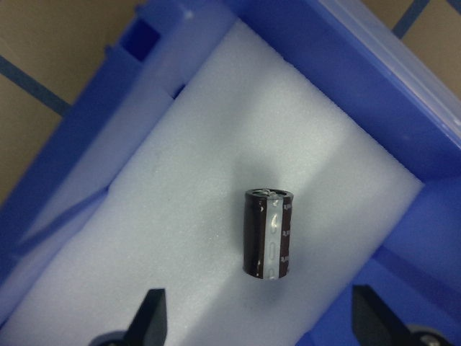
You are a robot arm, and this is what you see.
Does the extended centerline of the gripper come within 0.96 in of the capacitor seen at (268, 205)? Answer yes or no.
no
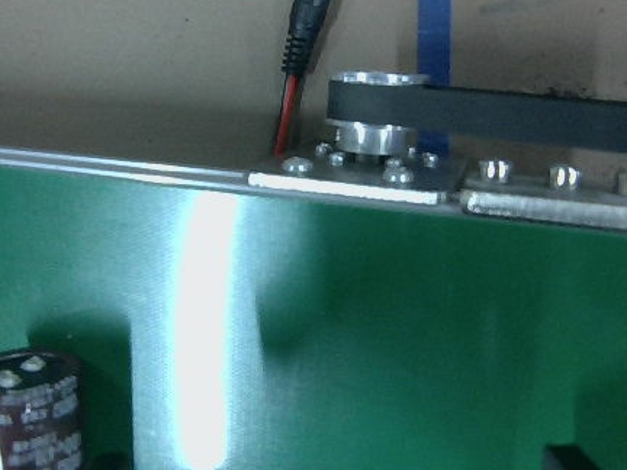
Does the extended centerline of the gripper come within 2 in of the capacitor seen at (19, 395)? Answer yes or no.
no
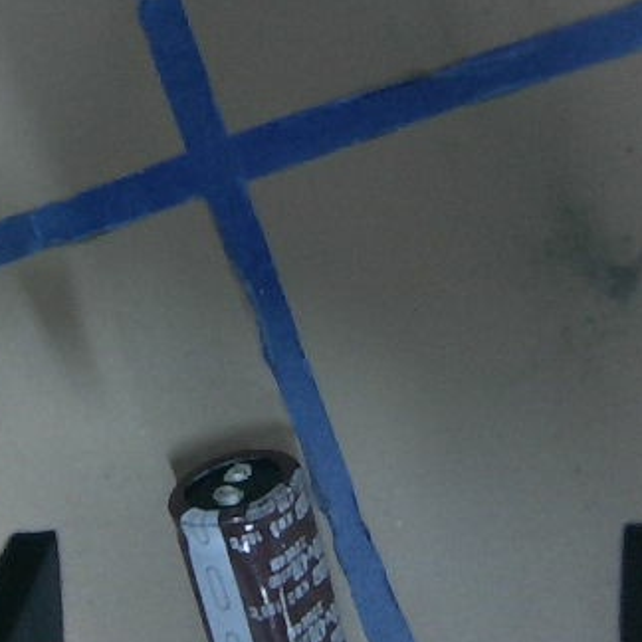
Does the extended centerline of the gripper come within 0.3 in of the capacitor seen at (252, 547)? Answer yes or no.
no
